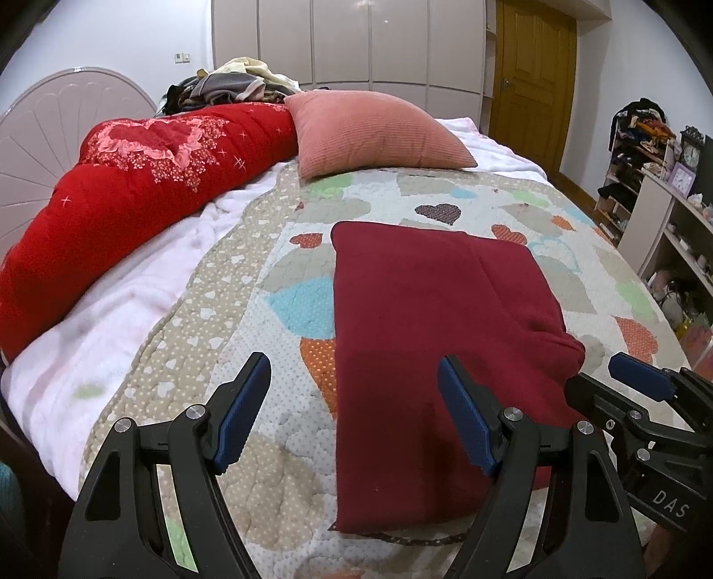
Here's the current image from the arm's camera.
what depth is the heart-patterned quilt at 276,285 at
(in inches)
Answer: 11.6
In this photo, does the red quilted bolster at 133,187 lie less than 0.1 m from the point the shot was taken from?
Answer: No
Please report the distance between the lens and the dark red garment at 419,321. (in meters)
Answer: 0.176
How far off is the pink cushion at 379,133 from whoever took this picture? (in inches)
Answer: 19.1
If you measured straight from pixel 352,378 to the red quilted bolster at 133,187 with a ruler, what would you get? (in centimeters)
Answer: 42.1
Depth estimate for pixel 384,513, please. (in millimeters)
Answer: 103
